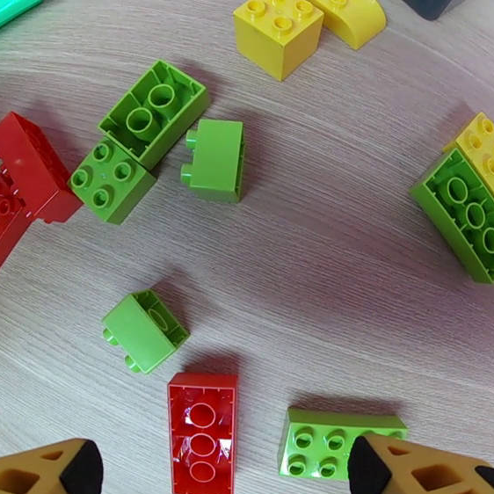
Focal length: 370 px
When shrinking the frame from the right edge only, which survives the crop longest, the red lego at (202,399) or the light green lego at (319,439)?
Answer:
the red lego
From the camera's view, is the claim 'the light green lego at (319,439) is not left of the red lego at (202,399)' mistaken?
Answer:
no
